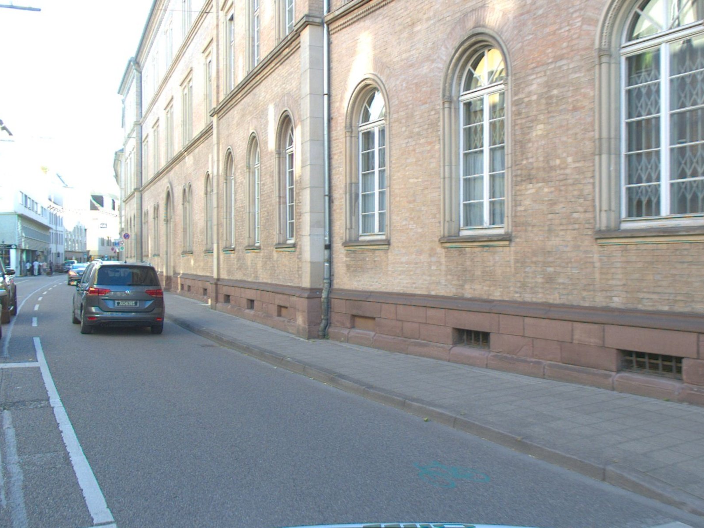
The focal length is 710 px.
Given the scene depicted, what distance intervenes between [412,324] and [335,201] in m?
3.41

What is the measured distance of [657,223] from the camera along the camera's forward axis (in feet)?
25.9

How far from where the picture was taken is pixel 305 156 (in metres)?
14.2

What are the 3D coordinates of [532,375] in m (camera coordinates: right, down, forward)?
(2.32, 1.36, 9.06)

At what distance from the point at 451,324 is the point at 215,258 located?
13.4 m

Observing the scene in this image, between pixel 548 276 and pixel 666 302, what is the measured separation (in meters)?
1.73

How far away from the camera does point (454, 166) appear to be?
35.5 ft

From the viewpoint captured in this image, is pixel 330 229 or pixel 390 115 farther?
pixel 330 229

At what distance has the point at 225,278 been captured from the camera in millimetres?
21873

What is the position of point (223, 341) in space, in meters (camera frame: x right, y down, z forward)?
(-2.71, 1.54, 15.09)

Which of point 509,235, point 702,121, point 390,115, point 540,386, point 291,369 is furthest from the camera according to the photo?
point 390,115

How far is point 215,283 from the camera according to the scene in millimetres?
22234

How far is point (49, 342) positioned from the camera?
14410mm

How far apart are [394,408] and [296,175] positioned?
25.9 ft

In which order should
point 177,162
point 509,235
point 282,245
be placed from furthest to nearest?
point 177,162
point 282,245
point 509,235

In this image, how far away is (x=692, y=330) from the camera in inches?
286

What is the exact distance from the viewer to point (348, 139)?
527 inches

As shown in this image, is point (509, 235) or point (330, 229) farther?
point (330, 229)

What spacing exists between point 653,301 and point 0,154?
7933cm

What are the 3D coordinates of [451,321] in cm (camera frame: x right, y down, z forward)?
(150, 83, 1070)

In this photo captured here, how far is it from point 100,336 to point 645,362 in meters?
11.7

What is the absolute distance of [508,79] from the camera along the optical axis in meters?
9.65

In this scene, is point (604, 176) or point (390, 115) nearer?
point (604, 176)
